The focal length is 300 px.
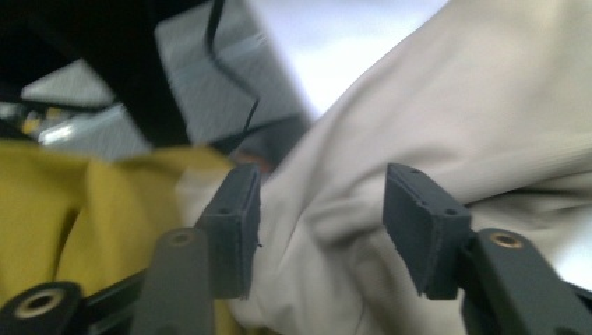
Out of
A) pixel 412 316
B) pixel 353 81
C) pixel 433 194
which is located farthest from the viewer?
pixel 353 81

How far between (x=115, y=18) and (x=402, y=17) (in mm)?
255

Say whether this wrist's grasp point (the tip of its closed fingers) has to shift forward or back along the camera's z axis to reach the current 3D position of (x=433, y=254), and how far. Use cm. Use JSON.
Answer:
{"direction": "back", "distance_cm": 3.9}

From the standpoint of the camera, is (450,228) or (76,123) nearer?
(450,228)

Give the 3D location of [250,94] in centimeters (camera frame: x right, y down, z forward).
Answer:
(-16.9, -27.5, 114.4)

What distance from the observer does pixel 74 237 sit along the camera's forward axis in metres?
0.197

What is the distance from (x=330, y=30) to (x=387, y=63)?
57 millimetres

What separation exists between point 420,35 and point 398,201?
0.444 ft

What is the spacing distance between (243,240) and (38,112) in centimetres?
161.1

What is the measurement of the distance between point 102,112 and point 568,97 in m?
1.436

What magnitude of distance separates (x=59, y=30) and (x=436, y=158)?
1.036 feet

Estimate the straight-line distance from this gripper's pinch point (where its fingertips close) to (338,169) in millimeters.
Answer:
31

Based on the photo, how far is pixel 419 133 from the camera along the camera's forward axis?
14.5cm

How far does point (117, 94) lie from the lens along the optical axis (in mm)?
342

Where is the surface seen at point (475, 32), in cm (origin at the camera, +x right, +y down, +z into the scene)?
(10.6, -7.9, 17.7)

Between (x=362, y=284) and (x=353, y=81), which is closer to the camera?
(x=362, y=284)

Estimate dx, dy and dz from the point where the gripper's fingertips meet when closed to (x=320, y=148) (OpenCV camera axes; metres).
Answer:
(0.003, -0.015, 0.034)

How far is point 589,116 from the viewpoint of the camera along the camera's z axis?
0.407 ft

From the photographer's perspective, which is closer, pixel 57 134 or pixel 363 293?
pixel 363 293

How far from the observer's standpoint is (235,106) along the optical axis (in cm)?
113.9

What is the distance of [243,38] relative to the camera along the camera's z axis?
1.280 metres

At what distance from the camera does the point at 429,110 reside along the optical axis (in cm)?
15.4

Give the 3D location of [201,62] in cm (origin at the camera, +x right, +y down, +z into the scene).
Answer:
(-40.0, -44.8, 129.1)

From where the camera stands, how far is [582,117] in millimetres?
125

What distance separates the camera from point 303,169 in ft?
0.473

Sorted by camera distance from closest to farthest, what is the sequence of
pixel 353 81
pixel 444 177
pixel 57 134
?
pixel 444 177, pixel 353 81, pixel 57 134

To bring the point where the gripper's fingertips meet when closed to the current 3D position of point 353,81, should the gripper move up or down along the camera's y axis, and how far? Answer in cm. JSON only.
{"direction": "up", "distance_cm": 5.3}
